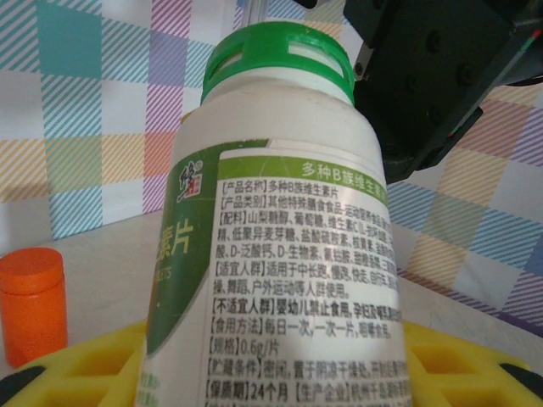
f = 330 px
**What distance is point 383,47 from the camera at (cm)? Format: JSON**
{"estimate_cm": 12.5}

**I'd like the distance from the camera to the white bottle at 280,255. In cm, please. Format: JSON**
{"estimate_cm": 5.3}

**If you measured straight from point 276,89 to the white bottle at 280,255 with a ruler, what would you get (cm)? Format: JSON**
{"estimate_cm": 3.5}

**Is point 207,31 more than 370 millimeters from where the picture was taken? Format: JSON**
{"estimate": true}

